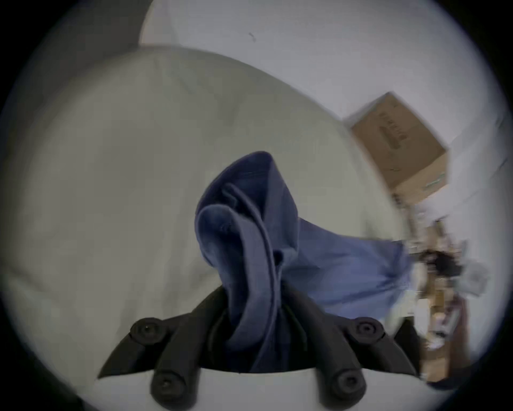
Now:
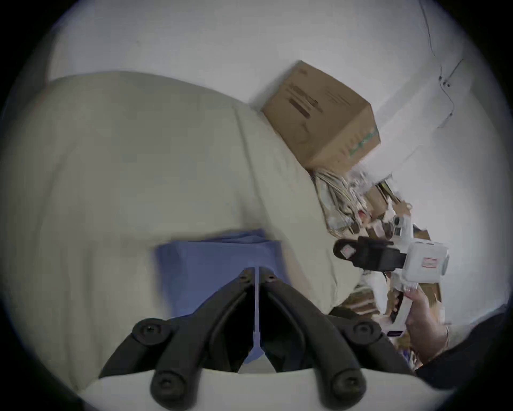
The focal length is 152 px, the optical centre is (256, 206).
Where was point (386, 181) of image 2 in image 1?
[443, 220]
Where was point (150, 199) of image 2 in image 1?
[327, 201]
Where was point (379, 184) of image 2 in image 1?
[437, 221]
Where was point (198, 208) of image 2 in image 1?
[352, 216]
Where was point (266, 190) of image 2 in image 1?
[376, 211]
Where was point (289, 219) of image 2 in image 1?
[387, 238]
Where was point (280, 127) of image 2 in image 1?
[371, 151]
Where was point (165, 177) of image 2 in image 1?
[330, 184]
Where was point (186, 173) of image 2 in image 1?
[339, 184]
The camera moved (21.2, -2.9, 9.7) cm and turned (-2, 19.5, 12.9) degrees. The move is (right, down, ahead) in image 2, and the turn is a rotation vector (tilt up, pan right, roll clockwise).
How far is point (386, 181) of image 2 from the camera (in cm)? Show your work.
In image 1: (443, 220)
Lens distortion: too large to triangulate
Estimated depth ≈ 214.7 cm
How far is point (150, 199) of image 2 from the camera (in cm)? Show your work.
In image 1: (327, 201)
Lens distortion: too large to triangulate
Estimated depth ≈ 21.6 cm
